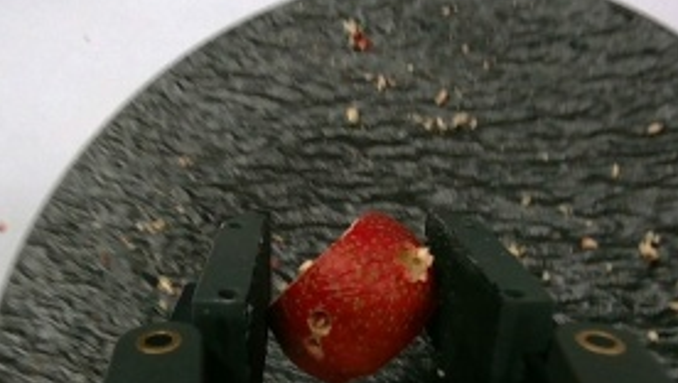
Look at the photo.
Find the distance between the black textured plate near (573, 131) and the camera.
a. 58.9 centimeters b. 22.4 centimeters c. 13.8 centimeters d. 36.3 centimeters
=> c
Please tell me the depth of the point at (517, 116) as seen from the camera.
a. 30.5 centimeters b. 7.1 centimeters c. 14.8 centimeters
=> c
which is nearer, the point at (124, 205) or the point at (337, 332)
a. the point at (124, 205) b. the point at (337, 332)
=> b
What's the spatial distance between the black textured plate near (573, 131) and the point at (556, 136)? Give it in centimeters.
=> 0.4 centimeters
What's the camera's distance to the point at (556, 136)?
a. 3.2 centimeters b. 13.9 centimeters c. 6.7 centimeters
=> b
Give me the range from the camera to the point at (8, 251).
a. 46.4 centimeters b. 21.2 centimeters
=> b
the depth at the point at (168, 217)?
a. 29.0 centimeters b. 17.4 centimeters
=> b
